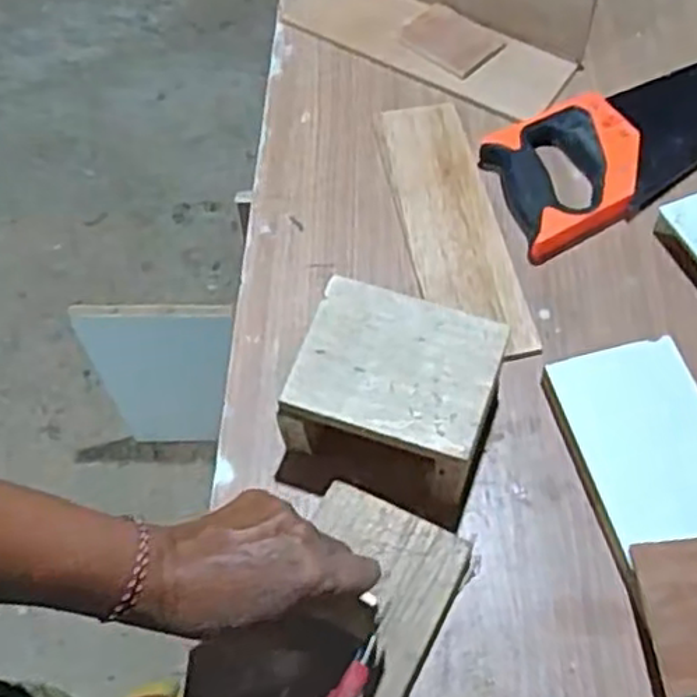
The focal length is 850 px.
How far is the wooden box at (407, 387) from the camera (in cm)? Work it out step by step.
Opposite edges: (368, 283), (308, 489)
Physical span ≈ 13.8 cm
Span in the image = √((368 - 308)² + (489 - 283)²) = 215 px
Depth = focal length × physical span / span in the image = 850 × 13.8 / 215 = 54.6 cm
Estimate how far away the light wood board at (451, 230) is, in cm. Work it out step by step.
Opposite edges: (420, 106), (510, 359)
Physical span ≈ 21.1 cm
Span in the image = √((510 - 420)² + (359 - 106)²) = 269 px
Depth = focal length × physical span / span in the image = 850 × 21.1 / 269 = 66.7 cm
